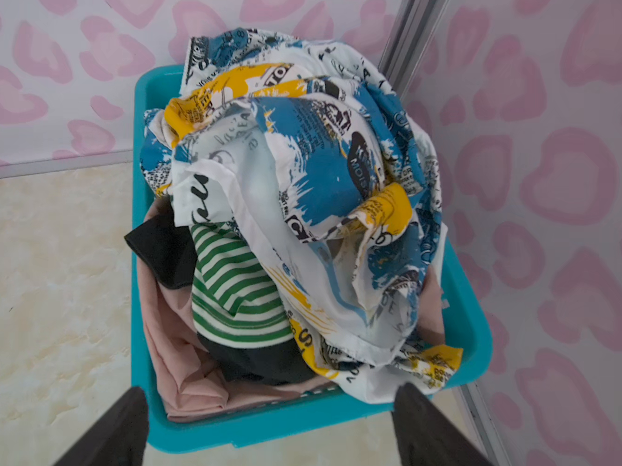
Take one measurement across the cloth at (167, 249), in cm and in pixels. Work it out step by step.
True size: about 5.5 cm
Edges: (144, 221), (192, 279)
Apparent size = sqrt((192 - 144)^2 + (279 - 221)^2) = 75 px
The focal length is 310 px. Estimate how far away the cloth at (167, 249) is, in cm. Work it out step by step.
Distance from the camera = focal length * true size / apparent size = 310 * 5.5 / 75 = 22.7 cm
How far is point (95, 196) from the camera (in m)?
0.395
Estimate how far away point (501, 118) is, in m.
0.296
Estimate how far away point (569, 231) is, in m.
0.252
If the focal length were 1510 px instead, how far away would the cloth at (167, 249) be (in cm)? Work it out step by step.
Distance from the camera = focal length * true size / apparent size = 1510 * 5.5 / 75 = 110.7 cm
